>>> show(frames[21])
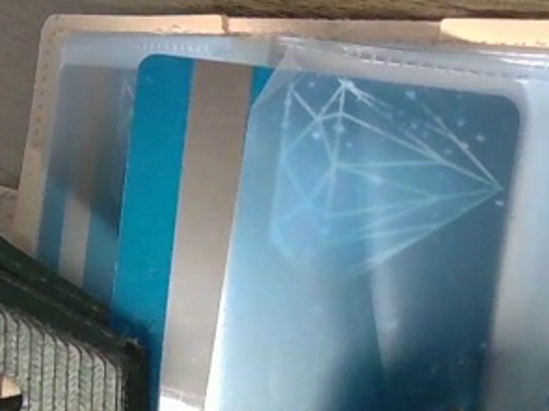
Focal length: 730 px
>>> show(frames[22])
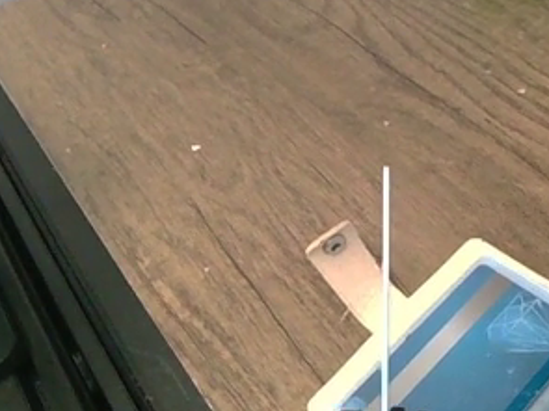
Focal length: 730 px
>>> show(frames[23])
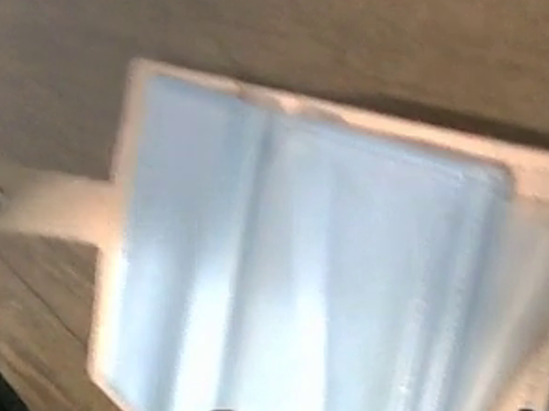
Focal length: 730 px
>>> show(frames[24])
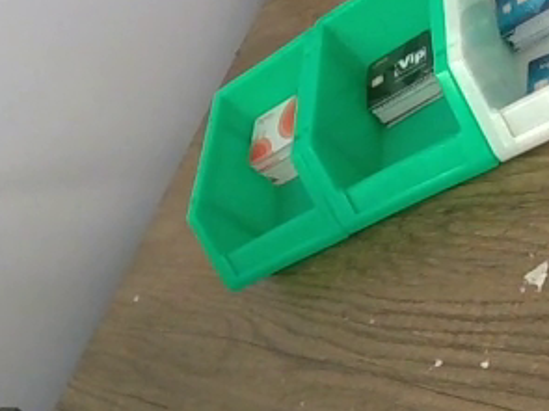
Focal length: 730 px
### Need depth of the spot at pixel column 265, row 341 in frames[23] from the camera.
17.3 centimeters, roughly.

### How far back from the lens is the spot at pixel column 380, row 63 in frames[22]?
Somewhere near 41.4 centimeters.

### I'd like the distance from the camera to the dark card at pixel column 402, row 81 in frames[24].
It's roughly 55.1 centimeters from the lens.

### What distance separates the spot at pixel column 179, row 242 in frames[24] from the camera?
Looks like 73.4 centimeters.

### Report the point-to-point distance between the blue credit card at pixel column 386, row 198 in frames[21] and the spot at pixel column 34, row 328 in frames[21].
About 5.2 centimeters apart.

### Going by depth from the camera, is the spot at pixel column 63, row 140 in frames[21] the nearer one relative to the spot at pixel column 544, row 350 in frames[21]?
no

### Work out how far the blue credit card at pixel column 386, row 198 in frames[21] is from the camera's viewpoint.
Looks like 9.5 centimeters.

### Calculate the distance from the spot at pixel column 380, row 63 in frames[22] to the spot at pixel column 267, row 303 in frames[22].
That's roughly 16.5 centimeters.

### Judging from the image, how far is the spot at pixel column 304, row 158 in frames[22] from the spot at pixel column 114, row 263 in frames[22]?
About 10.9 centimeters, straight-line.

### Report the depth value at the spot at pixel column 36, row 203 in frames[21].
It's roughly 16.8 centimeters from the lens.

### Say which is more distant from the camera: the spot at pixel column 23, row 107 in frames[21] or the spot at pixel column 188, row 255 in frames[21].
The farther one is the spot at pixel column 23, row 107 in frames[21].

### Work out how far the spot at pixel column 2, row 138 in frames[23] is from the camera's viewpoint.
Roughly 33.0 centimeters from the viewpoint.

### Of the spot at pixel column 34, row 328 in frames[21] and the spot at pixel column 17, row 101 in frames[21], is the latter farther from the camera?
yes

